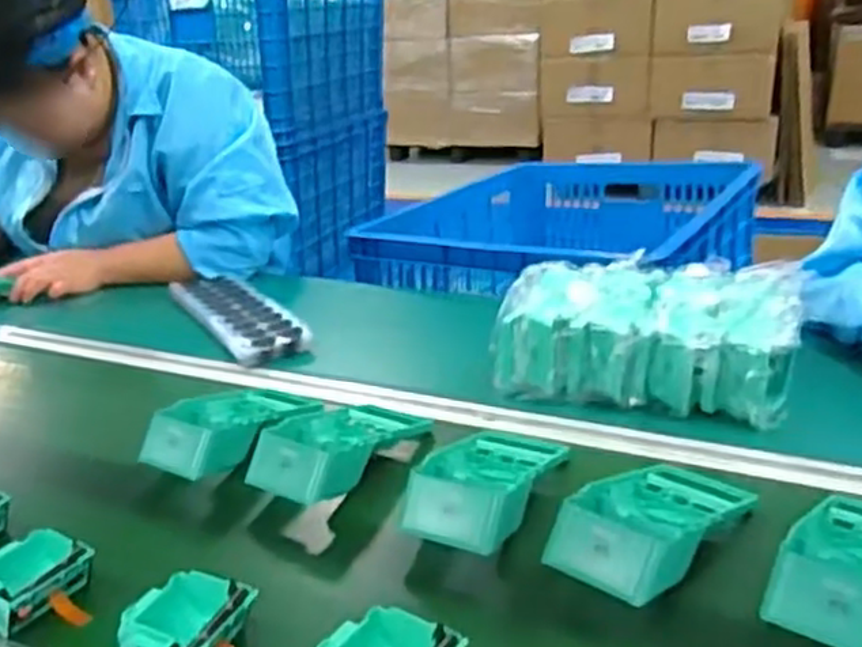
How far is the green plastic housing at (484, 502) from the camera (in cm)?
72.7
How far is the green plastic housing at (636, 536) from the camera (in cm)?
66.2
